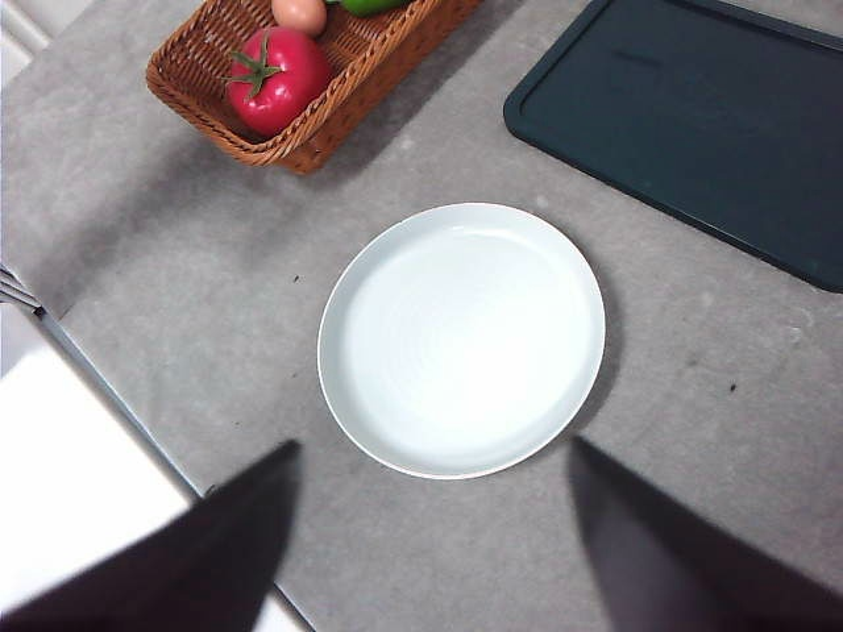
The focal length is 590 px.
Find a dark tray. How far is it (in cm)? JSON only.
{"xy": [701, 105], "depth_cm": 40.1}
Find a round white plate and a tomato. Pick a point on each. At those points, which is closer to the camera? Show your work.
Round white plate: at (464, 328), depth ≈ 38.6 cm
Tomato: at (279, 71), depth ≈ 45.1 cm
Comparison: 38.6 < 45.1
Answer: round white plate
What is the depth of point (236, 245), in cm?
47.8
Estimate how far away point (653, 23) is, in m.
0.44
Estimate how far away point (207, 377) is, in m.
0.43
